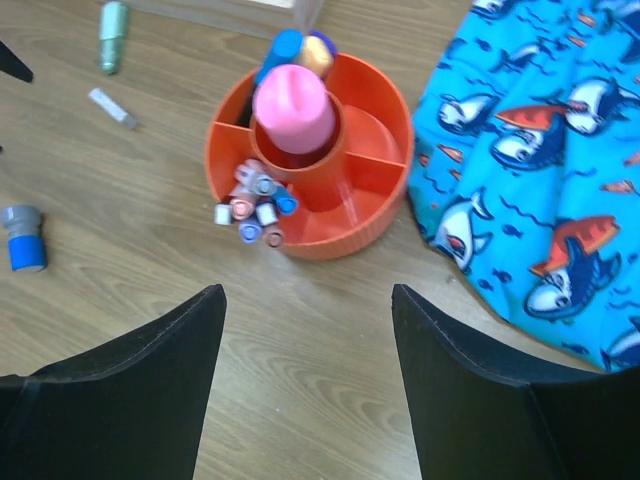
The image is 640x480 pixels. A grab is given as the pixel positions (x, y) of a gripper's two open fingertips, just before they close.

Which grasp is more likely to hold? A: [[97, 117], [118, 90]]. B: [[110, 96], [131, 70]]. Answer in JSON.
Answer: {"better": "A", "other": "finger_hits_object"}

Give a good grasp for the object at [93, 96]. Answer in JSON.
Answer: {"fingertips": [[106, 123], [127, 100]]}

